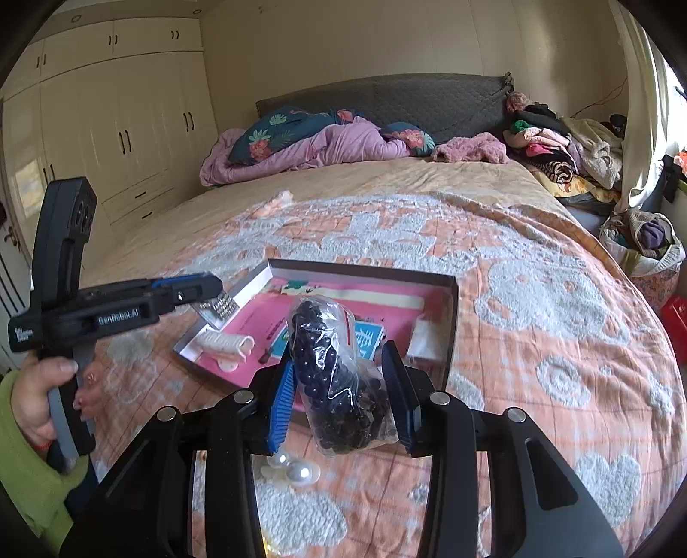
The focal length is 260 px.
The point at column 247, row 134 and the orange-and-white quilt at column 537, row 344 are 1652 mm apart.
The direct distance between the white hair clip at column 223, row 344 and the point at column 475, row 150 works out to 1428 mm.
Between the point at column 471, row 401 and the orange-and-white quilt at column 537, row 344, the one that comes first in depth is the point at column 471, row 401.
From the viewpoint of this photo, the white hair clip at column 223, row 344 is 272 mm away.
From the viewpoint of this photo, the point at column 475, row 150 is 1136 mm away.
